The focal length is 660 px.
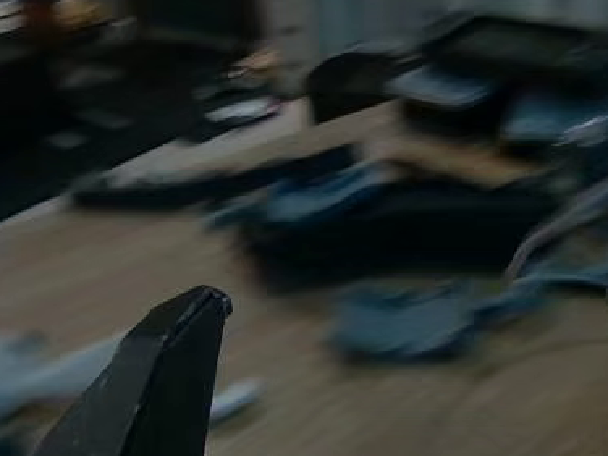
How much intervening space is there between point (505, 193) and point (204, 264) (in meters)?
0.213

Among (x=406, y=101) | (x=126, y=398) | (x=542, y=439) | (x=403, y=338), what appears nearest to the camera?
(x=126, y=398)

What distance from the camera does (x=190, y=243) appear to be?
0.499m

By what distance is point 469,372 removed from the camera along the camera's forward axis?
34.9 cm

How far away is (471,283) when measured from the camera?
0.403 metres

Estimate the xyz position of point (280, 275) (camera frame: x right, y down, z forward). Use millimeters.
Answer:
(-15, 32, 449)

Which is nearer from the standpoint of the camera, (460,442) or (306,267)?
(460,442)

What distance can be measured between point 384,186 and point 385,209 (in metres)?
0.033

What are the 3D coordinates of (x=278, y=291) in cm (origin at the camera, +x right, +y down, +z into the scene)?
(-1.5, 4.1, 43.3)

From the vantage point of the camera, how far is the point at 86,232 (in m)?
0.536

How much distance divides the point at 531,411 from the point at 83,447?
29.3 cm

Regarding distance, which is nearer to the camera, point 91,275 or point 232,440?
point 232,440

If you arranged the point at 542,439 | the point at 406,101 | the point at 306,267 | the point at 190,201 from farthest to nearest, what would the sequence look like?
the point at 406,101
the point at 190,201
the point at 306,267
the point at 542,439

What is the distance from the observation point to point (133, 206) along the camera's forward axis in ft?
1.849

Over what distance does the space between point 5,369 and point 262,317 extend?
0.459 feet

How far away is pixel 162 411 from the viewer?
82 mm

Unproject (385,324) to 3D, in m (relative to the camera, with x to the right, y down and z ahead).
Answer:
(0.049, 0.057, 0.389)

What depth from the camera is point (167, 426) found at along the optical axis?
0.084m

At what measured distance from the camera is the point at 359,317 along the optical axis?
39.8cm

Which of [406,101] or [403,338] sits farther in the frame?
[406,101]

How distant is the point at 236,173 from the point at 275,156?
0.129ft

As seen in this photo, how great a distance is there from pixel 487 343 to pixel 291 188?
0.223m

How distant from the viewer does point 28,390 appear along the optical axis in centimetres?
35.2
